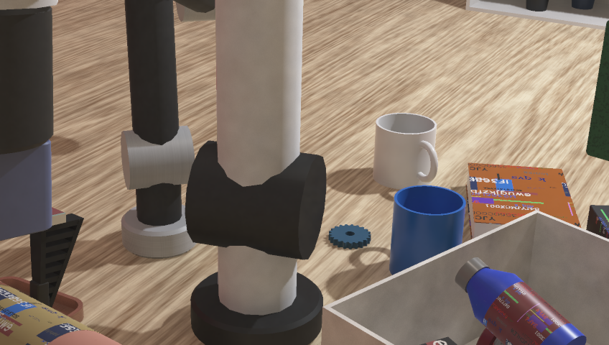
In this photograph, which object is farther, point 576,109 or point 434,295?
point 576,109

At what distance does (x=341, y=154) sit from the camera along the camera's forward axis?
1.452 meters

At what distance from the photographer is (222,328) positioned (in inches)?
37.54

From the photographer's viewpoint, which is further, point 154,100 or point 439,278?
point 154,100

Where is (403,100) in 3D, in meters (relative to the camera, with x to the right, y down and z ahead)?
(0.168, -0.122, 1.682)

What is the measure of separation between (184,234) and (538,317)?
472 millimetres

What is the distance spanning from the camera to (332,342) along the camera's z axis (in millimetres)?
827

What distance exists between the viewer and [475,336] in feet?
3.280

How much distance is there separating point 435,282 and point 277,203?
0.540ft

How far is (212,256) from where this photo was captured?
1154 millimetres

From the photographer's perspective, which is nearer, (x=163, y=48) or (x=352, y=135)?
(x=163, y=48)

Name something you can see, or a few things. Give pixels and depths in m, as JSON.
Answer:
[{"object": "gear", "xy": [350, 236], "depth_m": 1.191}, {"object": "book", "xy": [515, 195], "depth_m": 1.253}]

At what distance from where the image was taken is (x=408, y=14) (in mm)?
2230

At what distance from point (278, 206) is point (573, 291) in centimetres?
32.1

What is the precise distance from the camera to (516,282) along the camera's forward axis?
837mm

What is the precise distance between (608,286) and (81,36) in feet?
4.366

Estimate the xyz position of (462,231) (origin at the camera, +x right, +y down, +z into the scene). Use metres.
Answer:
(0.175, 0.065, 1.099)

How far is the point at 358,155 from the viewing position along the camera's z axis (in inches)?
57.12
